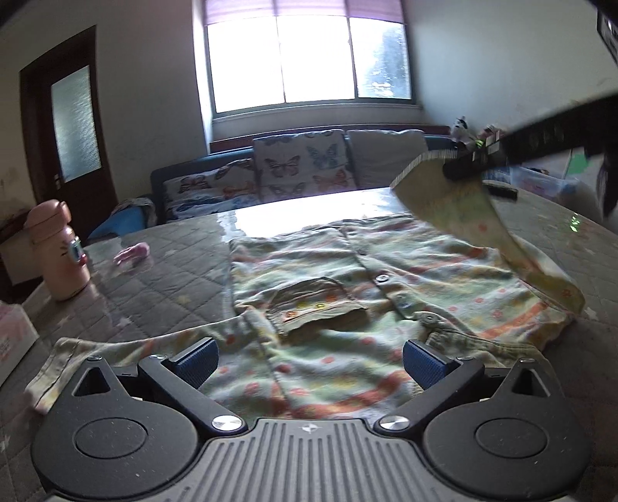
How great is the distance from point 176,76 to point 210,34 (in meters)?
1.004

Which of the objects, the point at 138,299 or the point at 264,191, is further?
the point at 264,191

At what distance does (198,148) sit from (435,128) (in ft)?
6.591

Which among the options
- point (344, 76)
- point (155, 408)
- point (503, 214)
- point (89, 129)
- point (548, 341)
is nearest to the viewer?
point (155, 408)

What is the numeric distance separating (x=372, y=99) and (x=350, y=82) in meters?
0.281

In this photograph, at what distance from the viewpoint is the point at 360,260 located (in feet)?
1.105

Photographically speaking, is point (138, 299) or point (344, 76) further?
point (344, 76)

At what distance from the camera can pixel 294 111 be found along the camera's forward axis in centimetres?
232.2

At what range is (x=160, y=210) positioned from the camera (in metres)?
1.624

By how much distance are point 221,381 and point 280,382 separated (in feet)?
0.153

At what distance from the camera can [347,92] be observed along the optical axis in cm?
245.0

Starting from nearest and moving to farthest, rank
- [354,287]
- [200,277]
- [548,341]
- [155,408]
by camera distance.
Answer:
[155,408] < [548,341] < [354,287] < [200,277]

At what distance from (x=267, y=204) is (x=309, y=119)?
7.139 feet

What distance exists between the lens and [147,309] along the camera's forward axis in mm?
291

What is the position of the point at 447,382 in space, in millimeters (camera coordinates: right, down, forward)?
(42, 35, 78)

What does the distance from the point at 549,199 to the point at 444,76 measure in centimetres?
163.9

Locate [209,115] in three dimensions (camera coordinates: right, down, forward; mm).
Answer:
(-871, -1331, 2073)

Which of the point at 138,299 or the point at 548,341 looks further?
the point at 138,299

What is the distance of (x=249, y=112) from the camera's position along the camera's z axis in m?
2.241

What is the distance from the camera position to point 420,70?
2.285 metres

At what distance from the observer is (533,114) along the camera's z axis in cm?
125.9

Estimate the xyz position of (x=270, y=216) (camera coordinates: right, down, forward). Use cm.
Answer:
(-7.8, -10.3, 53.0)

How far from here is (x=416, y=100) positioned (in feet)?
8.301
